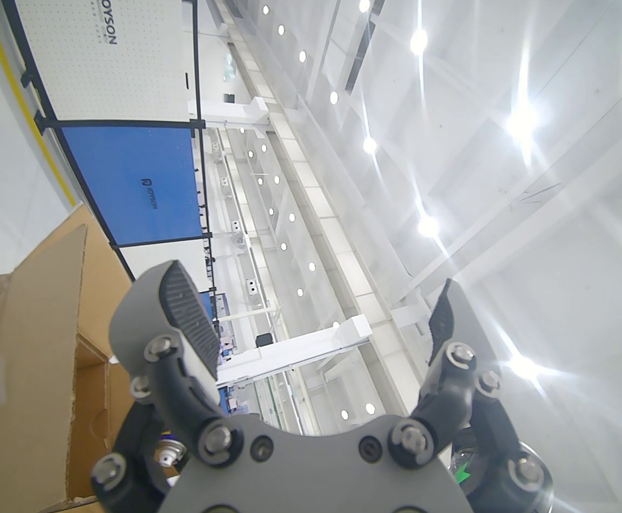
> How much distance separates the camera from point (413, 194), in m? Round it. Return JSON.
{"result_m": 6.8}
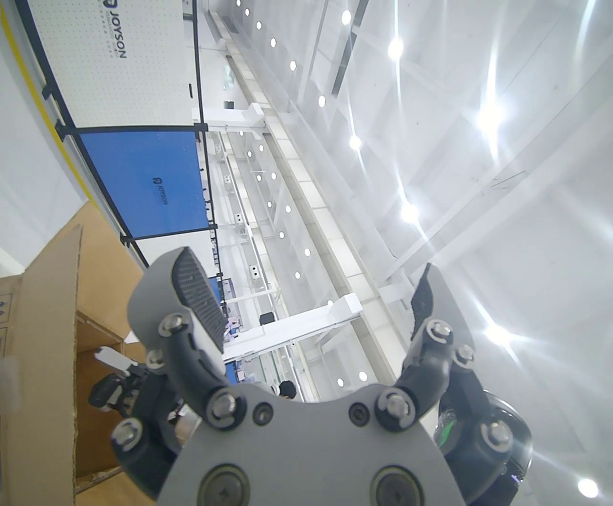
> How much distance separates the camera from point (135, 172), in m? Round it. Return JSON.
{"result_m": 2.2}
